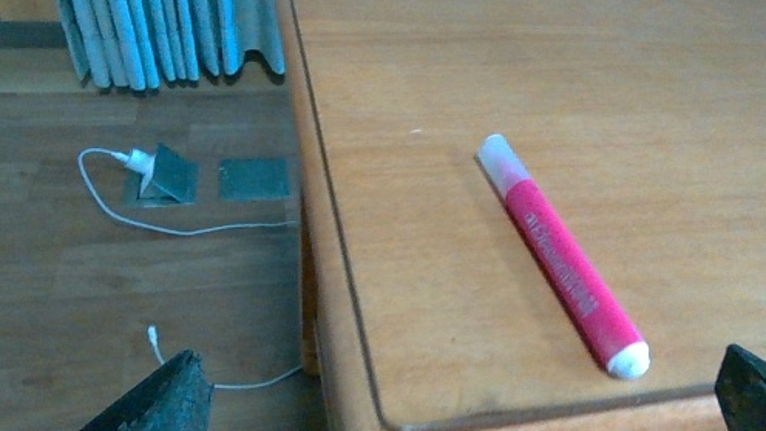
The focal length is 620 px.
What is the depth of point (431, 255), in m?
0.26
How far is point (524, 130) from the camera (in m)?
0.34
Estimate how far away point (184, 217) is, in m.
1.03
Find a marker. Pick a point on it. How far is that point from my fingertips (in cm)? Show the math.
Where the fingertips would meet: at (457, 366), depth ≈ 10.2 cm
Marker: at (613, 339), depth ≈ 22.0 cm
Ahead = object depth − fingertip depth = 22.0 − 10.2 = 11.8 cm
Right of the fingertips ≈ 6.8 cm
Down from the fingertips ≈ 1.2 cm
Straight-line distance = √(ahead² + right² + down²) = √(11.8² + 6.8² + 1.2²) = 13.7 cm
